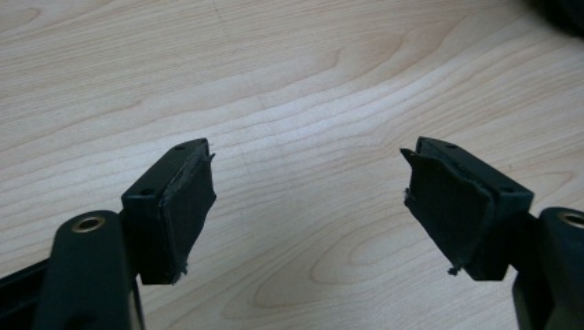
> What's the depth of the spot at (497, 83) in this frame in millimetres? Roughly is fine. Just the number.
206
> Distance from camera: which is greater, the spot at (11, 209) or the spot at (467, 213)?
spot at (11, 209)
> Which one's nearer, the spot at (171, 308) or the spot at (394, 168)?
spot at (171, 308)
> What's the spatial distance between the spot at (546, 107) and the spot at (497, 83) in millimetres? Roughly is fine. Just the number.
35
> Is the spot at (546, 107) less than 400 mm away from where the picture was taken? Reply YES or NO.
YES.
